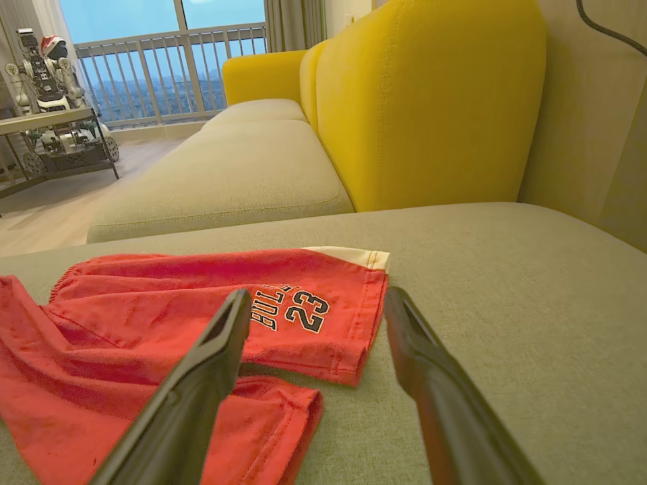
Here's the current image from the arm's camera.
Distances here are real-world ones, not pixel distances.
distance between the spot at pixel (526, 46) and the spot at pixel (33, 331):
72.7 centimeters
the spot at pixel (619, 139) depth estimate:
48.3 centimeters
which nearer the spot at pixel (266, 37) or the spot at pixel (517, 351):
The spot at pixel (517, 351)
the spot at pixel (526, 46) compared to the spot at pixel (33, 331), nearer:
The spot at pixel (33, 331)
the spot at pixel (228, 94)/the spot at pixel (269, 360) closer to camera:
The spot at pixel (269, 360)
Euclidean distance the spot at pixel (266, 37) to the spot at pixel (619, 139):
363.7 centimeters
